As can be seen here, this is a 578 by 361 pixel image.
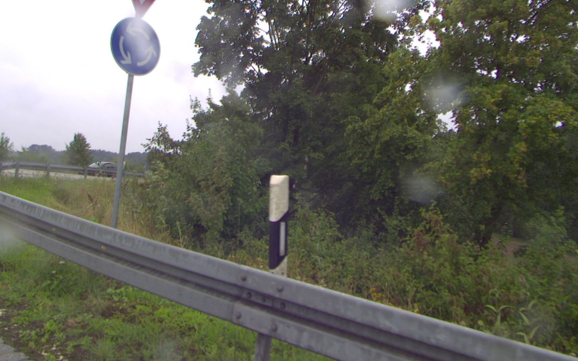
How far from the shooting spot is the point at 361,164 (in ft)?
44.4

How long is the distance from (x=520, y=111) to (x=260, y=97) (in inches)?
423

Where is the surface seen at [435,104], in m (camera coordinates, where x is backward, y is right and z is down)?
(-9.55, 2.96, -1.50)

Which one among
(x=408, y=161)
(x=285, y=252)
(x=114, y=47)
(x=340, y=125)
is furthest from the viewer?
(x=340, y=125)

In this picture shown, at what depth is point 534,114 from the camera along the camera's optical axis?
22.0 ft

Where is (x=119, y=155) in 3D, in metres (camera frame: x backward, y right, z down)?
(-55.13, -20.99, -2.94)

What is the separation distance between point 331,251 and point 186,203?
284 cm

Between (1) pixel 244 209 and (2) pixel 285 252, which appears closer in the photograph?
(2) pixel 285 252

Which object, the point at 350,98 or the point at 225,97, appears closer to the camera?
the point at 225,97

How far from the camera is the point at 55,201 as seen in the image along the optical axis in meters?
12.2

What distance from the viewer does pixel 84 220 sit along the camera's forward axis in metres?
10.6

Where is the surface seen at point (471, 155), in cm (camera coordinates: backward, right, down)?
(-767, 293, -40)

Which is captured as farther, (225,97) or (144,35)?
(225,97)

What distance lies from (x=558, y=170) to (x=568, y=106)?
242 cm

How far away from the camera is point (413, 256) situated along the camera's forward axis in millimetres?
6662

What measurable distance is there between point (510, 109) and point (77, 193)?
14.0 m

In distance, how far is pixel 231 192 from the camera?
9317 millimetres

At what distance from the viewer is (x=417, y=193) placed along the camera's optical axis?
45.0 ft

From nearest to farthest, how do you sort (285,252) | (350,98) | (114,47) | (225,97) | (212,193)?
1. (114,47)
2. (212,193)
3. (285,252)
4. (225,97)
5. (350,98)

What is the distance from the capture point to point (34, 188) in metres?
13.6

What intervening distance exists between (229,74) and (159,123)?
3333 millimetres

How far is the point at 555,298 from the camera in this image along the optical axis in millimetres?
6225

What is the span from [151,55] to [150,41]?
15 cm
